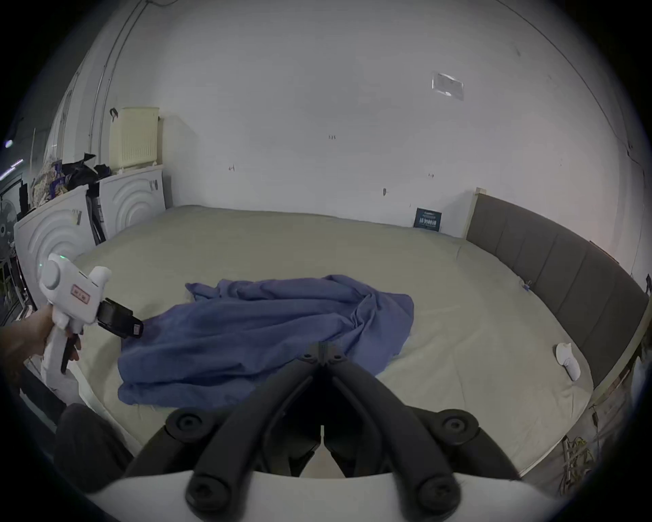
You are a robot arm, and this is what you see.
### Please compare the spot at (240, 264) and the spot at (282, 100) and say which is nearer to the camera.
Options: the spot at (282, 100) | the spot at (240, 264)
the spot at (240, 264)

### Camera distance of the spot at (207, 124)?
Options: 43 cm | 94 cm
94 cm

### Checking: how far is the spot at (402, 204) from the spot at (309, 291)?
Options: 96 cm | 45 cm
96 cm

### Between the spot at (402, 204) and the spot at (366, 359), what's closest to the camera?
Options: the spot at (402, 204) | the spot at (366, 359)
the spot at (366, 359)

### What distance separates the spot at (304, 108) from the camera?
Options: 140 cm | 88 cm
88 cm

